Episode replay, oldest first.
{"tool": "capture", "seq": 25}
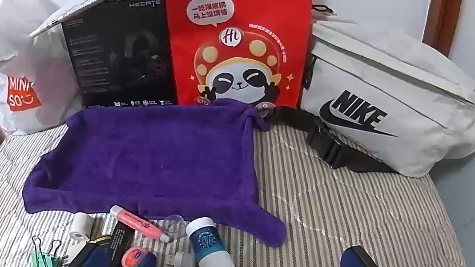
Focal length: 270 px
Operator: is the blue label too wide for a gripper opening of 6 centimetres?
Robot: no
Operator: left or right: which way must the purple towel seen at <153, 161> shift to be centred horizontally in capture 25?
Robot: right
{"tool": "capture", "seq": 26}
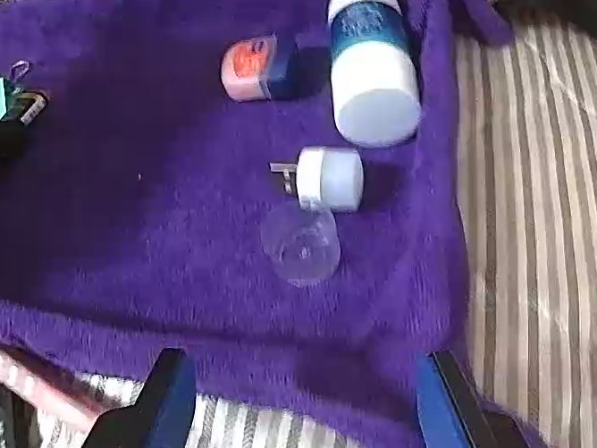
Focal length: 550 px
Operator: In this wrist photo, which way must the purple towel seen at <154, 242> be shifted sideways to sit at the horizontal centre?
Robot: right
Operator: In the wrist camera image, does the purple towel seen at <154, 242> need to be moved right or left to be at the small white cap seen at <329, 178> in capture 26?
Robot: right
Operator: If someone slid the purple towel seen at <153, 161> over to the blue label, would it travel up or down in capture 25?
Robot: down
